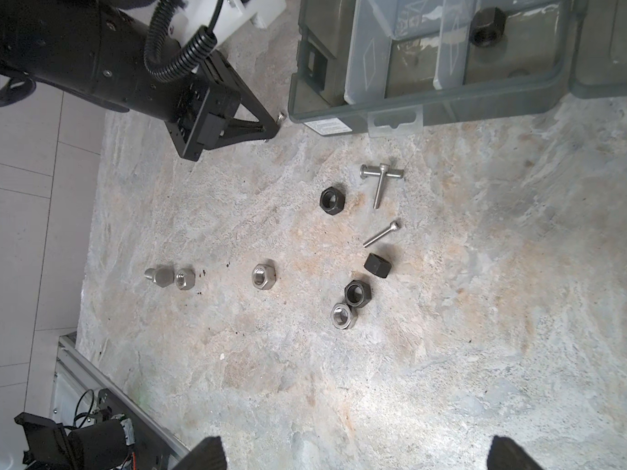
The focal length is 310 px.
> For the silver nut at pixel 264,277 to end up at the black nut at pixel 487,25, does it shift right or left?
right
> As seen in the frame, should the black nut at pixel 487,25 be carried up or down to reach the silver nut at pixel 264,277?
down
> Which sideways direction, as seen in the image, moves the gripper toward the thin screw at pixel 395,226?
right
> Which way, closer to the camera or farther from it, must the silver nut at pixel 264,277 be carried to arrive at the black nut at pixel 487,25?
closer
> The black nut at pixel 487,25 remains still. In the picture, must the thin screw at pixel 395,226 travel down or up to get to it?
up
